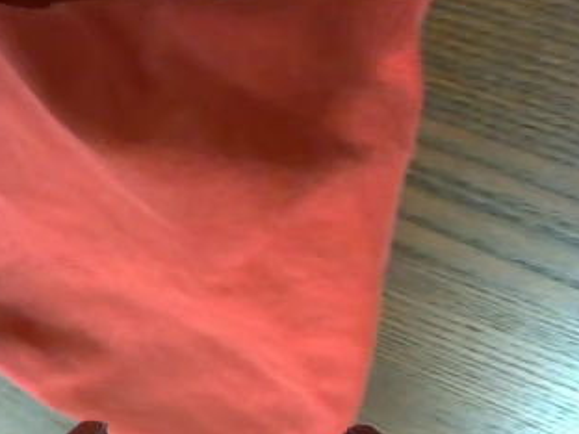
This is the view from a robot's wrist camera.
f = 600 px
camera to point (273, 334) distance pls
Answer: 16 cm
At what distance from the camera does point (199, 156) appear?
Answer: 13 cm
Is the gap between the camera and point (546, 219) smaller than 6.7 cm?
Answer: no
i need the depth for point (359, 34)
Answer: 12 cm
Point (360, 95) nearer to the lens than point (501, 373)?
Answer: yes
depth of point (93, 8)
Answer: 13 cm
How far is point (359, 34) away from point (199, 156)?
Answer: 4 cm
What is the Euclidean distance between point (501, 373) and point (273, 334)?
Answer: 7 cm
